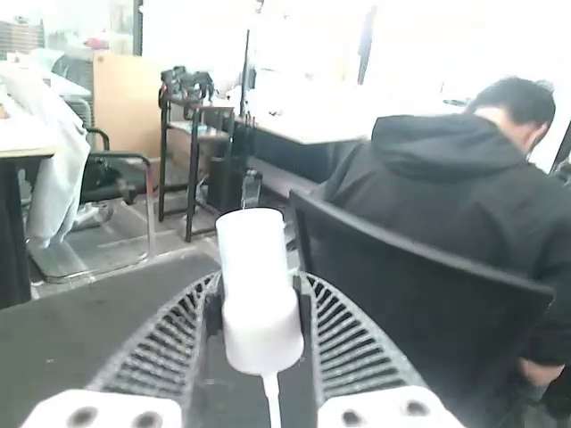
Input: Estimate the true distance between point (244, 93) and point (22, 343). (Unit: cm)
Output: 199.6 cm.
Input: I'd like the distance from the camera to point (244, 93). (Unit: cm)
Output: 233.1 cm.
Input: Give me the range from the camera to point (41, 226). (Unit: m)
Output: 1.441 m.
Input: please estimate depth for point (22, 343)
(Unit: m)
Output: 0.524 m.
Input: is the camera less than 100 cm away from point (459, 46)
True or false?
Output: False.
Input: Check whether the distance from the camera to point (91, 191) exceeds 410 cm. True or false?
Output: False.
